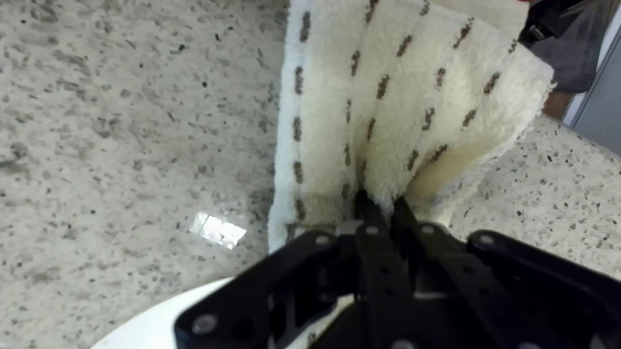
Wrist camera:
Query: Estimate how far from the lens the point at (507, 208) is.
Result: 193 mm
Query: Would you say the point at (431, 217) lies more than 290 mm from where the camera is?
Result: no
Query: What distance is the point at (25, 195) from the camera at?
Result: 162 mm
